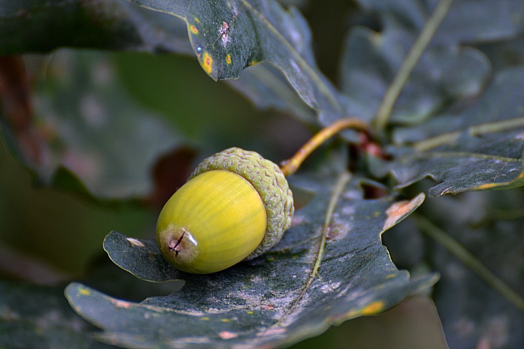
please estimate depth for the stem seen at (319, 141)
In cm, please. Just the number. 13.3
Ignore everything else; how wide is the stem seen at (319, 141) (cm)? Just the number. 0.2
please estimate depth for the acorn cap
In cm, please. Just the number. 11.4
